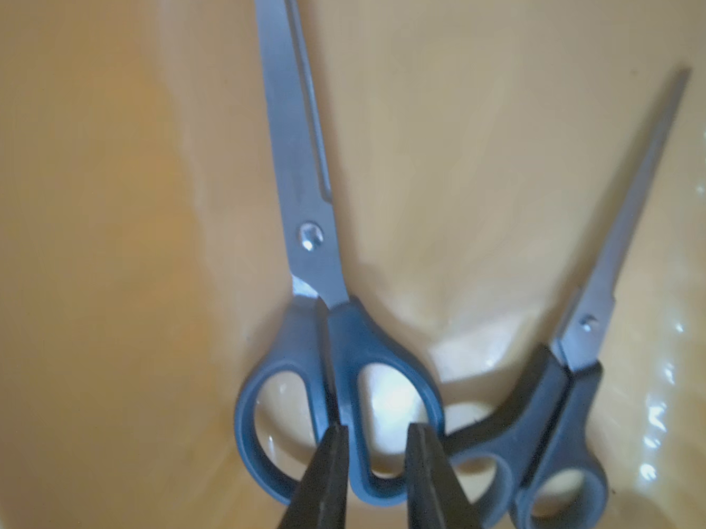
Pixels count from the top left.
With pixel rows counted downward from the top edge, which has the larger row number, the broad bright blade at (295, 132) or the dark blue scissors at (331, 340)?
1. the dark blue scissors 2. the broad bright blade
1
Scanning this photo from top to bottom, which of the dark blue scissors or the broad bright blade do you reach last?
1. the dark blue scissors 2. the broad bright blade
1
